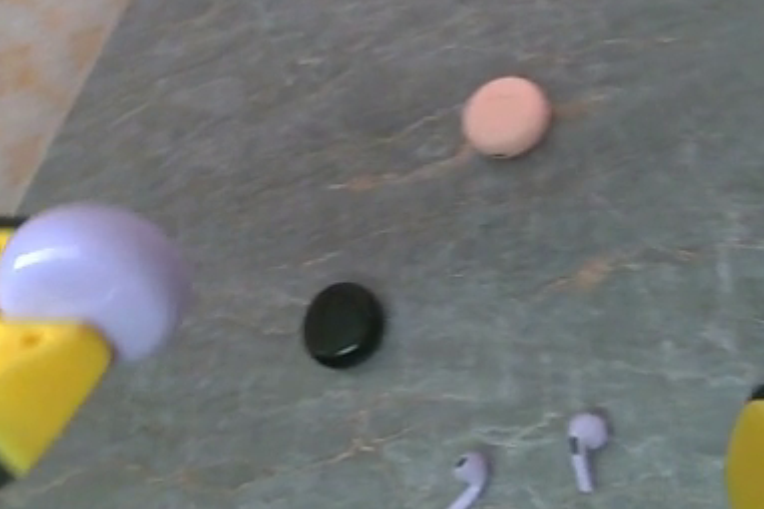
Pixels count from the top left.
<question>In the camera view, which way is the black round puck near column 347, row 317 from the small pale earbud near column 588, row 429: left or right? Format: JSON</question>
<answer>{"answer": "left"}</answer>
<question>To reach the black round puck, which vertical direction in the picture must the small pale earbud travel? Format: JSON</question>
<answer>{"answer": "up"}</answer>
